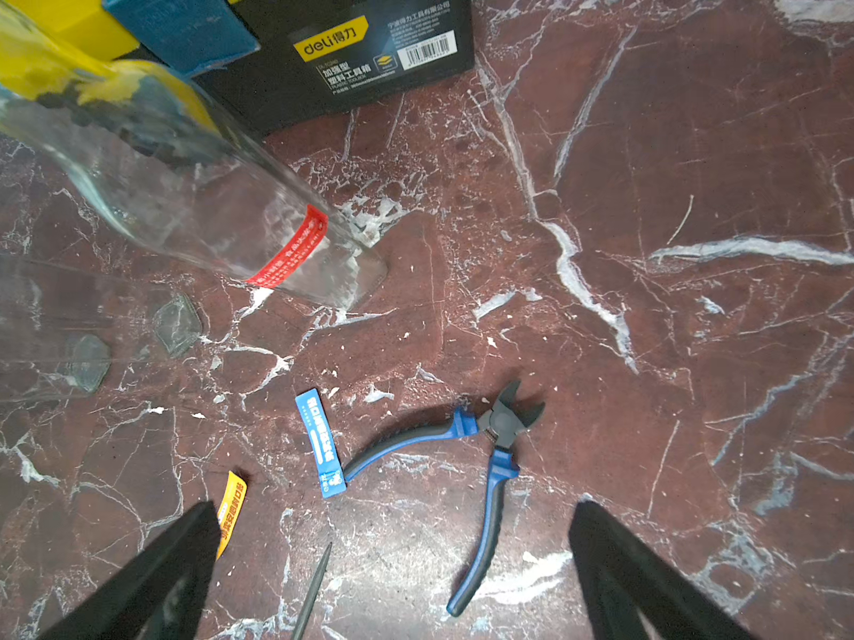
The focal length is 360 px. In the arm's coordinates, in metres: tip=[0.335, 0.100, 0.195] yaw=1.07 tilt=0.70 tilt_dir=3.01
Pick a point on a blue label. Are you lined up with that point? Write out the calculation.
Blue label: pixel (313, 416)
Where the gripper would land if lowered straight down: (462, 438)
Error right in the image: about -0.127 m
Error up in the image: about 0.008 m
Image right, in the arm's axes = (cos(yaw), sin(yaw)) = (cos(1.07), sin(1.07)) = (0.480, 0.877)
Image up, in the arm's axes = (-sin(yaw), cos(yaw)) = (-0.877, 0.480)
Move = error right * image right + error up * image up = -0.127 * (0.480, 0.877) + 0.008 * (-0.877, 0.480) = (-0.068, -0.108) m
New position = tip + move = (0.335, 0.100) + (-0.068, -0.108) = (0.267, -0.008) m
Length of the move = sqrt((-0.068)^2 + (-0.108)^2) = 0.128 m
Lined up (within 0.02 m)? 0.128 >= 0.02, so no
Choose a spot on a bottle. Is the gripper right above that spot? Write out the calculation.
Bottle: pixel (167, 167)
Where the gripper would land if lowered straight down: (462, 438)
Error right in the image: about -0.079 m
Error up in the image: about 0.102 m
Image right, in the arm's axes = (cos(yaw), sin(yaw)) = (cos(1.07), sin(1.07)) = (0.480, 0.877)
Image up, in the arm's axes = (-sin(yaw), cos(yaw)) = (-0.877, 0.480)
Move = error right * image right + error up * image up = -0.079 * (0.480, 0.877) + 0.102 * (-0.877, 0.480) = (-0.127, -0.020) m
New position = tip + move = (0.335, 0.100) + (-0.127, -0.020) = (0.208, 0.080) m
Length of the move = sqrt((-0.127)^2 + (-0.020)^2) = 0.129 m
Lined up (within 0.02 m)? 0.129 >= 0.02, so no
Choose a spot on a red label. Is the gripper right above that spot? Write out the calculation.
Red label: pixel (310, 234)
Where the gripper would land if lowered straight down: (462, 438)
Error right in the image: about -0.062 m
Error up in the image: about 0.104 m
Image right, in the arm's axes = (cos(yaw), sin(yaw)) = (cos(1.07), sin(1.07)) = (0.480, 0.877)
Image up, in the arm's axes = (-sin(yaw), cos(yaw)) = (-0.877, 0.480)
Move = error right * image right + error up * image up = -0.062 * (0.480, 0.877) + 0.104 * (-0.877, 0.480) = (-0.121, -0.004) m
New position = tip + move = (0.335, 0.100) + (-0.121, -0.004) = (0.214, 0.096) m
Length of the move = sqrt((-0.121)^2 + (-0.004)^2) = 0.121 m
Lined up (within 0.02 m)? 0.121 >= 0.02, so no
